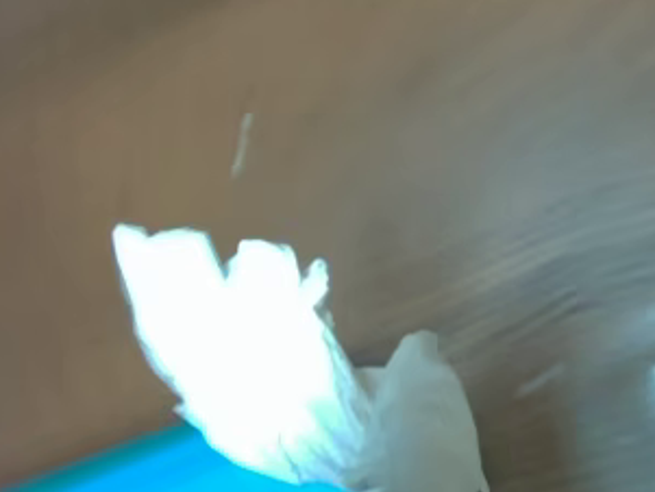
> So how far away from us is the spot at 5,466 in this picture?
Depth: 11.5 inches.
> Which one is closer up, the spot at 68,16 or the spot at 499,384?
The spot at 499,384 is the nearer one.
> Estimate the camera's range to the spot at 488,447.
Roughly 9.0 inches.
